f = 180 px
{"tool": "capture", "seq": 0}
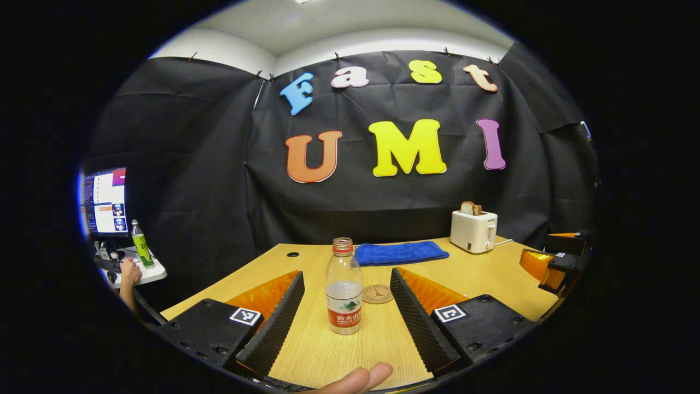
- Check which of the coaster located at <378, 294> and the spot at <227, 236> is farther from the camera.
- The spot at <227, 236> is further.
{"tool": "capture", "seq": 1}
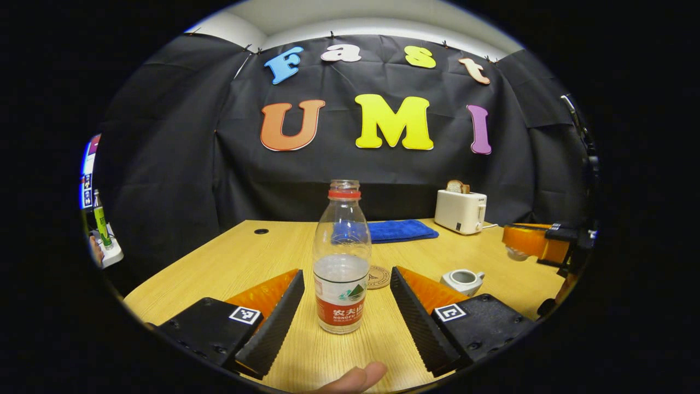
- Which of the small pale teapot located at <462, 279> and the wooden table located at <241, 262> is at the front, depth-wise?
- The small pale teapot is nearer the lens.
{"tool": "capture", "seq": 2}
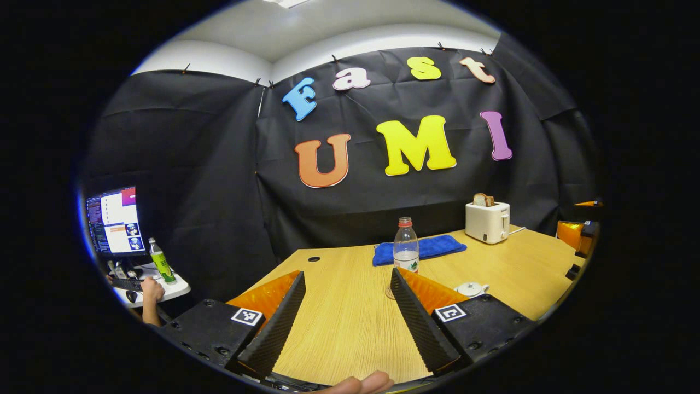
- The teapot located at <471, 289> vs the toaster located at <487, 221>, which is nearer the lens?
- Closer: the teapot
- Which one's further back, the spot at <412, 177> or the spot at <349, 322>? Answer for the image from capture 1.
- It's the spot at <412, 177>.
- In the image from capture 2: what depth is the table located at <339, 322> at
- About 27.3cm.
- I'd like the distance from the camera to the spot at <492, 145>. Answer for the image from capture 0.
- I'd estimate 57.7cm.
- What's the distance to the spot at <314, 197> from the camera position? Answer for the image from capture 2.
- Somewhere near 79.6cm.
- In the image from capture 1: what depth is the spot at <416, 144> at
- 65.8cm from the camera.
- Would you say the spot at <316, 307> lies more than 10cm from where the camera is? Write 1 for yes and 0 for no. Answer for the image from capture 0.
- 1
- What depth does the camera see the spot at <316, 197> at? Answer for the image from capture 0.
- Its depth is about 76.5cm.
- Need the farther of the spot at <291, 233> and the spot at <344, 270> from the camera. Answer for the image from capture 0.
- I'd go with the spot at <291, 233>.
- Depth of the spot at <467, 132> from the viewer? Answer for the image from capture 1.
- About 62.5cm.
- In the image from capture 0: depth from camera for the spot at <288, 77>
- It's about 82.7cm away.
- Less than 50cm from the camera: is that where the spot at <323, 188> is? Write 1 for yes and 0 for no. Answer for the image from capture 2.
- 0
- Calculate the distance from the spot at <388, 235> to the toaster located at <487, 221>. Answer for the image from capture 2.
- About 43.9cm.
